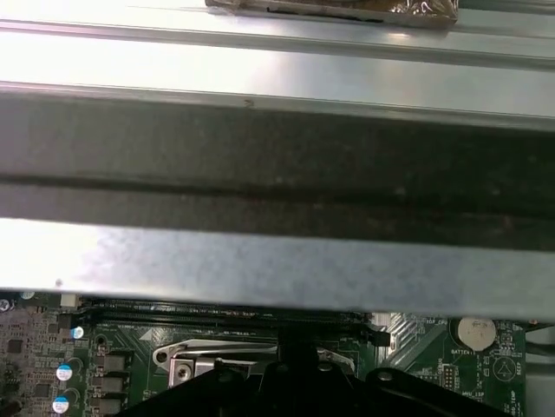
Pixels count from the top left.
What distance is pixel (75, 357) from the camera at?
17.2 cm
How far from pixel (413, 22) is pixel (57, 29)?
22.6 cm
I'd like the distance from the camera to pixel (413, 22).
21.7 cm
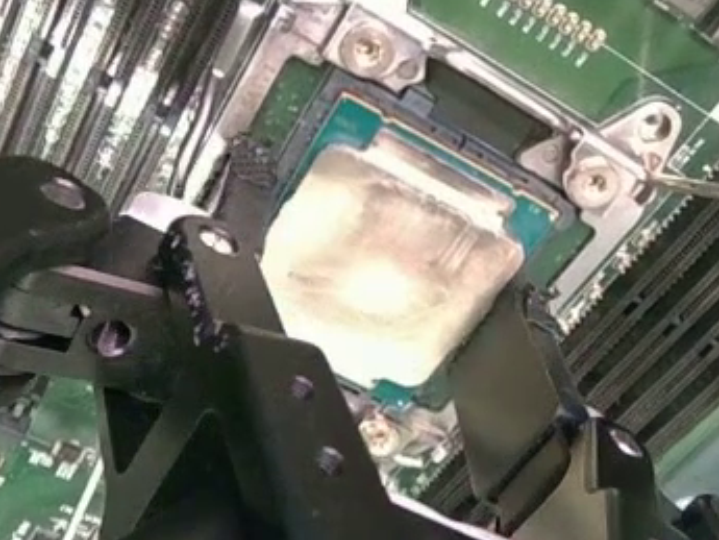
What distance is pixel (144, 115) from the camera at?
14.1 cm
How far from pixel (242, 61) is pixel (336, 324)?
5.1 cm
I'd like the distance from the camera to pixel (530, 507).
11.7 cm
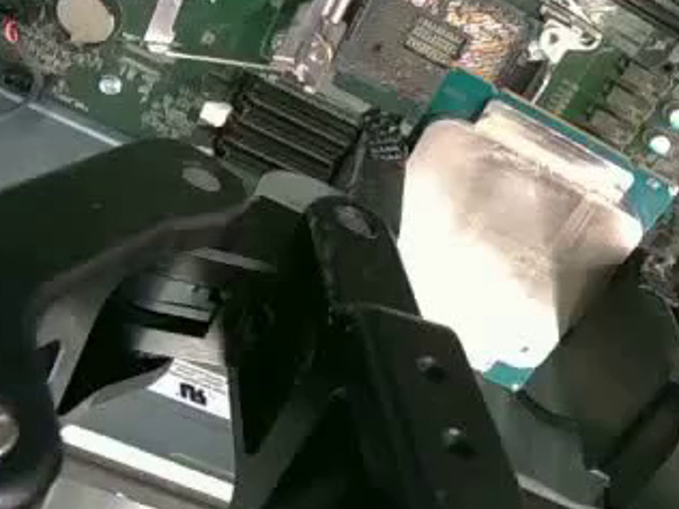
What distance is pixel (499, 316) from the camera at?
14.5 cm
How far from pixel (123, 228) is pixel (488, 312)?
7.2 cm
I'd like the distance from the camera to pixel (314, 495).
7.6 cm
